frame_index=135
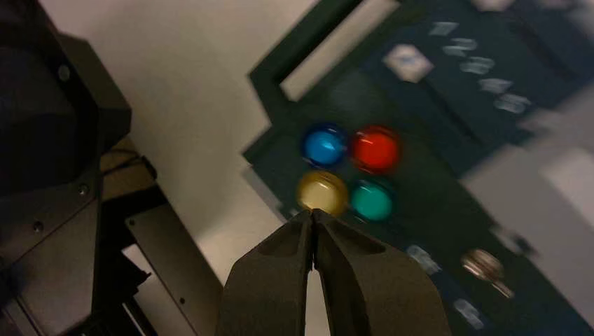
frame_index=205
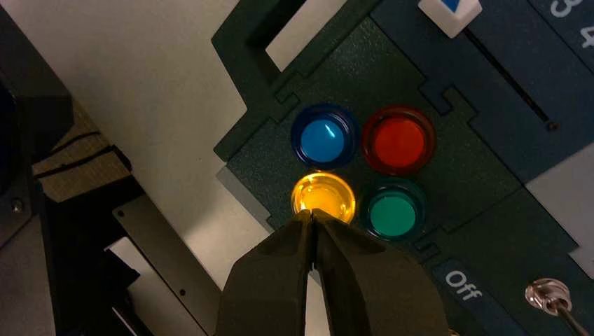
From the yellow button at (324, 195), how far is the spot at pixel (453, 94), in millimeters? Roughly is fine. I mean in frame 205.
72
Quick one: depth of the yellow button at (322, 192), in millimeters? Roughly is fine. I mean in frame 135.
201
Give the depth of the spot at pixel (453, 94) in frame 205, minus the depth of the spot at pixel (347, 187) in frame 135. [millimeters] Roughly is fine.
-78
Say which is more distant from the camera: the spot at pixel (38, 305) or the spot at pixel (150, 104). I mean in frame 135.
spot at pixel (150, 104)
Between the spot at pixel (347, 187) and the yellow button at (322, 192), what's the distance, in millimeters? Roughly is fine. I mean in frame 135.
17
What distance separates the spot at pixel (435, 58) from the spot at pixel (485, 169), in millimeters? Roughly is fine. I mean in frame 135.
74
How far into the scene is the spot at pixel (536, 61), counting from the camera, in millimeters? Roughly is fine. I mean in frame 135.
166
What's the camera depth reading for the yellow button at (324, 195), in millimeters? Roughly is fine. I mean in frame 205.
147
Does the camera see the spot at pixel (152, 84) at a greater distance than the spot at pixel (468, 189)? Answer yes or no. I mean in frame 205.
yes
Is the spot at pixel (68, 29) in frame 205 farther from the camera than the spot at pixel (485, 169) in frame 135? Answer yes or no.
yes
